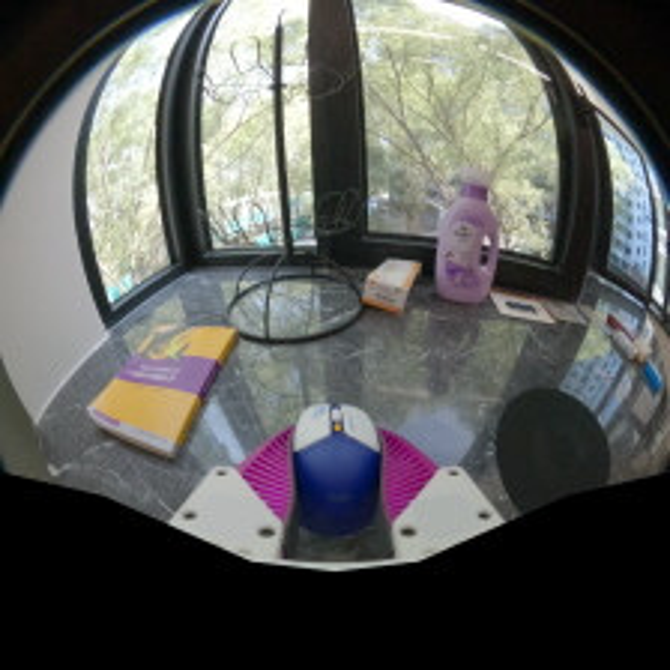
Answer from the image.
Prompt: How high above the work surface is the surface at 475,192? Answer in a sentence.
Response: The surface at 475,192 is 22.5 centimetres above the work surface.

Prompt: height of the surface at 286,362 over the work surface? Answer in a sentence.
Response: The surface at 286,362 is 0.0 centimetres above the work surface.

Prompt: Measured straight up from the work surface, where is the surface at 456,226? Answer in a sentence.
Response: The surface at 456,226 is 15.3 centimetres above the work surface.

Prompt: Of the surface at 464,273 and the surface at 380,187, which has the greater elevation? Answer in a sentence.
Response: Of the surface at 464,273 and the surface at 380,187, the surface at 380,187 is higher.

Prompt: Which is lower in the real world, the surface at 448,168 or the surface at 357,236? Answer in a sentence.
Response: The one that's lower is the surface at 357,236.

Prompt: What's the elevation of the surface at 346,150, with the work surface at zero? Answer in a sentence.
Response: The surface at 346,150 is 29.4 centimetres above the work surface.

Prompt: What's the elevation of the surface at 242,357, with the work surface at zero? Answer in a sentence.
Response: Measured up from the work surface, the surface at 242,357 is at 0.0 centimetres.

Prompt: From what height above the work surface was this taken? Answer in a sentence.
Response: The camera is 22.9 centimetres above the work surface.

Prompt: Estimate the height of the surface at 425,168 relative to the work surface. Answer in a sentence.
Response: Relative to the work surface, the height of the surface at 425,168 is 26.3 centimetres.

